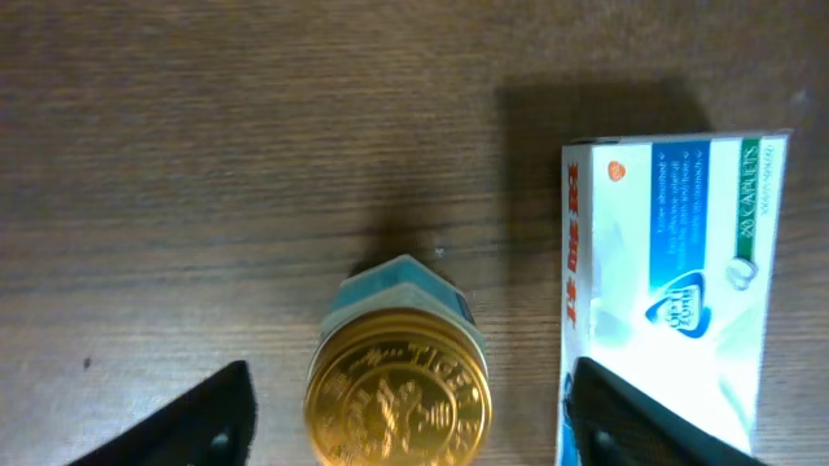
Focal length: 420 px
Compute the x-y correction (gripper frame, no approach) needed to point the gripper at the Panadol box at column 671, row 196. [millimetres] It's 65 mm right and 35 mm up in the gripper's frame.
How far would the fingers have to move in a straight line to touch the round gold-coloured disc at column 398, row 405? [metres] Distance is 0.010 m.
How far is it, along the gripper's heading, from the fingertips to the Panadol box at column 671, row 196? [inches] Close to 1.1 in.
